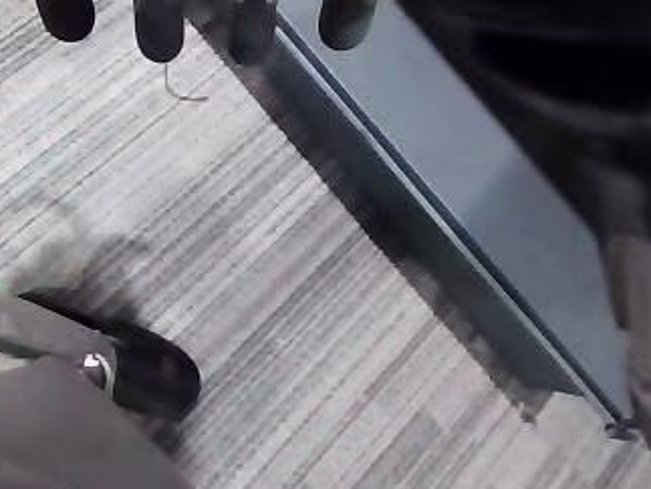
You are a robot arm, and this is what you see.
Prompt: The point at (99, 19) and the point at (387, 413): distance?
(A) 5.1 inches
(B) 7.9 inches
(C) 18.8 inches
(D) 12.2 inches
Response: C

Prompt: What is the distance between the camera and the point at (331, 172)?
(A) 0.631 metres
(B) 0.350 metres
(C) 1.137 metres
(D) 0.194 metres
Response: A

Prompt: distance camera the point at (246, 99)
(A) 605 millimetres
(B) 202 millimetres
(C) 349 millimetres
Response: A

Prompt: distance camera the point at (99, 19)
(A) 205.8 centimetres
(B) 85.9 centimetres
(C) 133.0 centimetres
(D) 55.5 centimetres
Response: D

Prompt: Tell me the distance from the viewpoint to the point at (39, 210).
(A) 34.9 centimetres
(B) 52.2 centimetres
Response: B

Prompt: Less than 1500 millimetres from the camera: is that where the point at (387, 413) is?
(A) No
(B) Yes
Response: B

